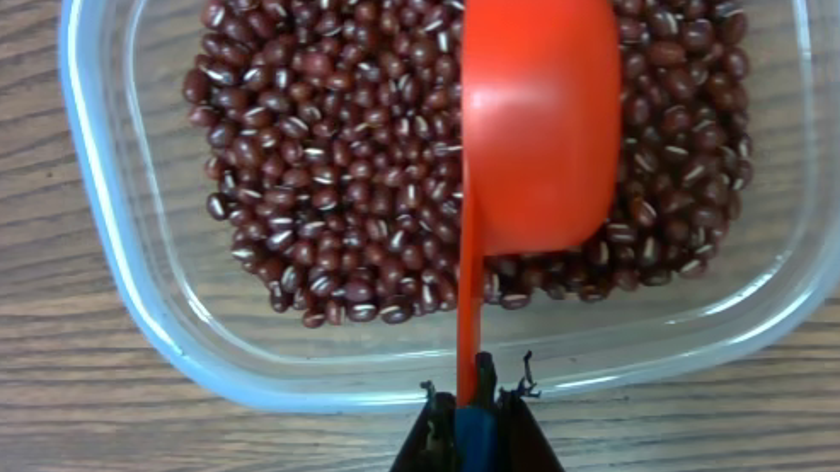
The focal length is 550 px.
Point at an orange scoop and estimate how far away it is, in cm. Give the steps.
Pixel: (540, 29)
Edge pixels: (465, 184), (613, 187)
Span in pixels = √((613 - 465)² + (187 - 184)²) = 148 px
Physical span ≈ 2.8 cm
Distance from the camera = focal length × physical span / span in pixels = 550 × 2.8 / 148 = 10.4 cm
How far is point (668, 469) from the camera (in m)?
0.193
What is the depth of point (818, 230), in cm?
17.4
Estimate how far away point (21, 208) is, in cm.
20.2
